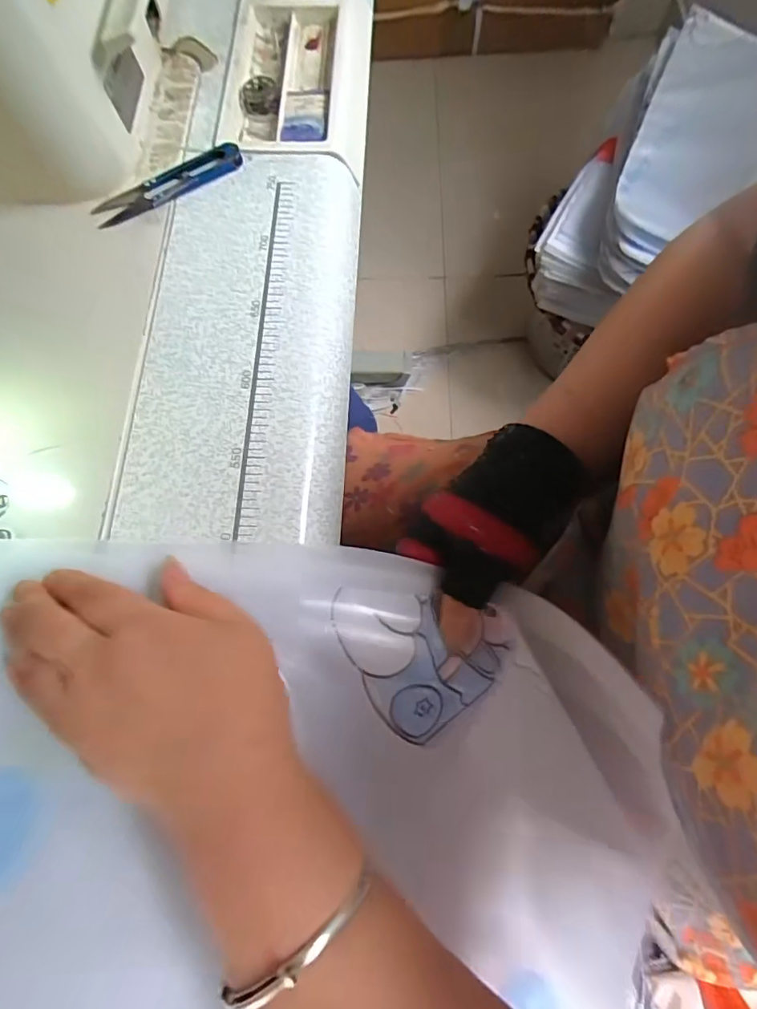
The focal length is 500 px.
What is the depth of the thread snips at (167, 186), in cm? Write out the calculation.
Endpoints: (91, 214), (238, 146)
True size: about 10.8 cm
Size in the image = sqrt((238 - 91)^2 + (214 - 146)^2) = 162 px
Depth = focal length * true size / size in the image = 500 * 10.8 / 162 = 33.3 cm
